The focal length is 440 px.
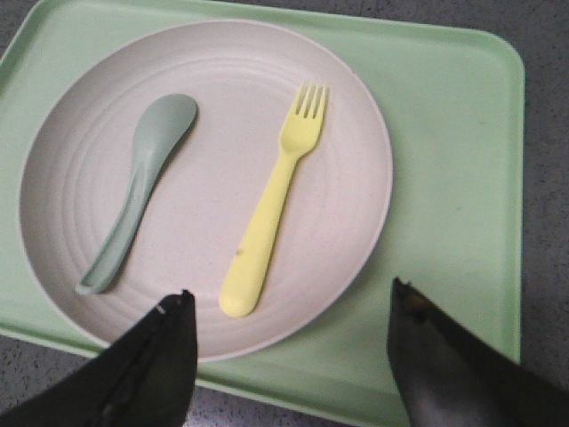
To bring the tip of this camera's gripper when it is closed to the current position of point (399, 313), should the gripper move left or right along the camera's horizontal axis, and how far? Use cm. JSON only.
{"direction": "right", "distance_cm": 2.5}

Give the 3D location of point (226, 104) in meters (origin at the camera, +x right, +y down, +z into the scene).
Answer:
(-0.039, -0.069, 0.308)

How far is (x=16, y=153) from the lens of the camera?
31.1cm

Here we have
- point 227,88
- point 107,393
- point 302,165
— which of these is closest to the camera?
point 107,393

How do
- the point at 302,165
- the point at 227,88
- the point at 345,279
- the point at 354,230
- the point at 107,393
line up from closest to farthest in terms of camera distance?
the point at 107,393 → the point at 345,279 → the point at 354,230 → the point at 302,165 → the point at 227,88

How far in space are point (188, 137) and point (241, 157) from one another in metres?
0.041

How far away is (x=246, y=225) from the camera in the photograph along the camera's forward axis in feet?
0.896

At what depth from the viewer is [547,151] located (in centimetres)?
28.5

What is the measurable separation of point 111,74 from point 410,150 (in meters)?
0.209

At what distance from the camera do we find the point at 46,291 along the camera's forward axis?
0.236m

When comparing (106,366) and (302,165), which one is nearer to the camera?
(106,366)

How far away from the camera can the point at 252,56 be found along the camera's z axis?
313 millimetres

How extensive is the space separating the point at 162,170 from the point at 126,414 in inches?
9.14

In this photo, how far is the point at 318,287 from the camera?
0.235 metres

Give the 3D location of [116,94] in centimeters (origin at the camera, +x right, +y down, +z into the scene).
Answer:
(-11.5, -7.5, 30.7)

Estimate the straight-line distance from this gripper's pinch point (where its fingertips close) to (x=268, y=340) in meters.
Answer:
0.106

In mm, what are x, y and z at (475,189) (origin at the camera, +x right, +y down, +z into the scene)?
(121, -9, 275)

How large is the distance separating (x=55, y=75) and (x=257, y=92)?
6.22 inches

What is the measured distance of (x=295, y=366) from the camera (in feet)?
0.790

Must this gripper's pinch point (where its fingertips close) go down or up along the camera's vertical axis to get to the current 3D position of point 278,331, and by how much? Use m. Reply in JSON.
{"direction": "down", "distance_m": 0.032}

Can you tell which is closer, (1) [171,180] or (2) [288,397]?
(2) [288,397]

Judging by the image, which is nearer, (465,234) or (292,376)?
(292,376)

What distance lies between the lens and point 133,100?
0.309 meters

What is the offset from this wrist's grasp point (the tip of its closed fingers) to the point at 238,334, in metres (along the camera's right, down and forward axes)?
(-0.025, 0.036, 0.112)

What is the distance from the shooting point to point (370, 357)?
0.788 ft

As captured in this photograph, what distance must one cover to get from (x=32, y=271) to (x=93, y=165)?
0.273ft

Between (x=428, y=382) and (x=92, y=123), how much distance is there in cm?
27.9
